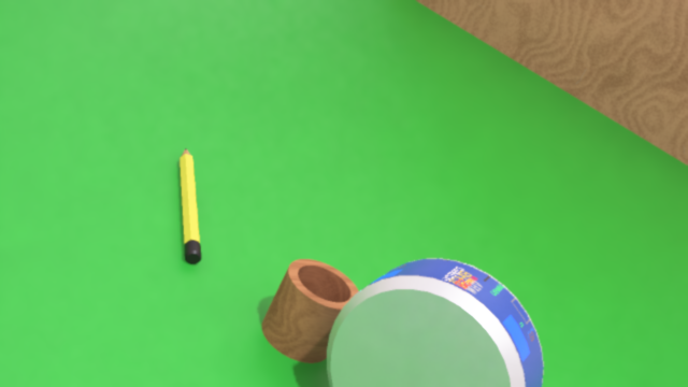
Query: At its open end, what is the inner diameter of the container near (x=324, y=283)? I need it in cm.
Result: roughly 2.6 centimetres
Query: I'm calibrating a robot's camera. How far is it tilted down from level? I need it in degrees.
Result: roughly 24 degrees
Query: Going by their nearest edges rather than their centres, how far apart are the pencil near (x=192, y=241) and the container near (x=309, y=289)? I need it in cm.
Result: roughly 4.2 centimetres
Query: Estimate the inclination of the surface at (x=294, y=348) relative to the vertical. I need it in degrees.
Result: roughly 2 degrees
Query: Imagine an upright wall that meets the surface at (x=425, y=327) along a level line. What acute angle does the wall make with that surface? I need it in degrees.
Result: roughly 0 degrees
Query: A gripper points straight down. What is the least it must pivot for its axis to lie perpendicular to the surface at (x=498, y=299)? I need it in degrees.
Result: roughly 12 degrees
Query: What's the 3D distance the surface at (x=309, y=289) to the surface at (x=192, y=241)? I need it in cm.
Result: roughly 6.2 centimetres
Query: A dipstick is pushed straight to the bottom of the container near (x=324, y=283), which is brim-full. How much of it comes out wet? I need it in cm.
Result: roughly 2.5 centimetres
